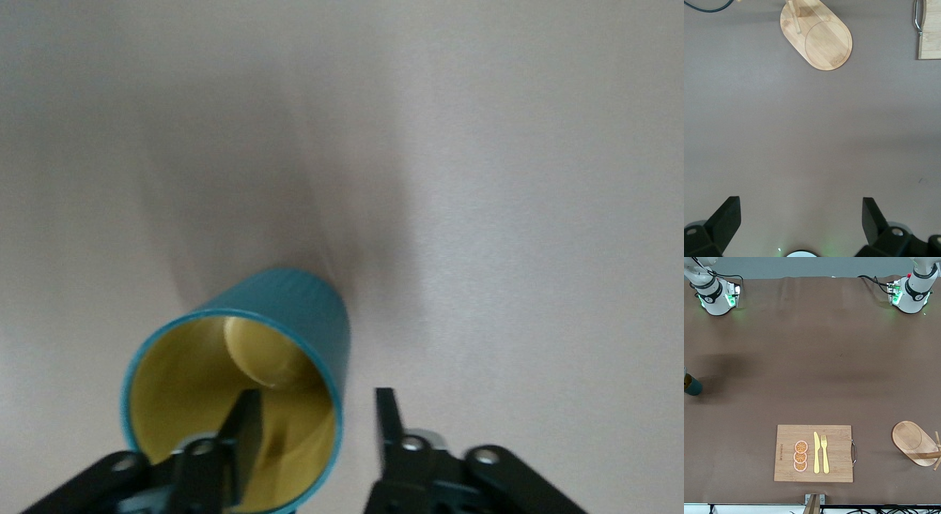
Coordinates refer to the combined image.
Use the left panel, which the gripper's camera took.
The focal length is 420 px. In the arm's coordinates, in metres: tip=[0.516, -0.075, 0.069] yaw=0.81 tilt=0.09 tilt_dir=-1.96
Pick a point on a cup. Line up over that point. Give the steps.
Cup: at (288, 321)
Spot straight below the gripper: (335, 344)
Gap right in the picture ~ -0.007 m
Gap up in the picture ~ 0.040 m
Picture right, in the arm's axes = (cos(yaw), sin(yaw)) = (cos(0.81), sin(0.81)) = (0.689, 0.724)
Picture up, in the arm's axes = (-sin(yaw), cos(yaw)) = (-0.724, 0.689)
Move = gap right * picture right + gap up * picture up = -0.007 * (0.689, 0.724) + 0.040 * (-0.724, 0.689) = (-0.034, 0.022) m
New position = tip + move = (0.516, -0.075) + (-0.034, 0.022) = (0.482, -0.053) m
Length of the move = sqrt((-0.034)**2 + 0.022**2) = 0.040 m
Lined up before the move (within 0.02 m)? 0.040 >= 0.02, so no
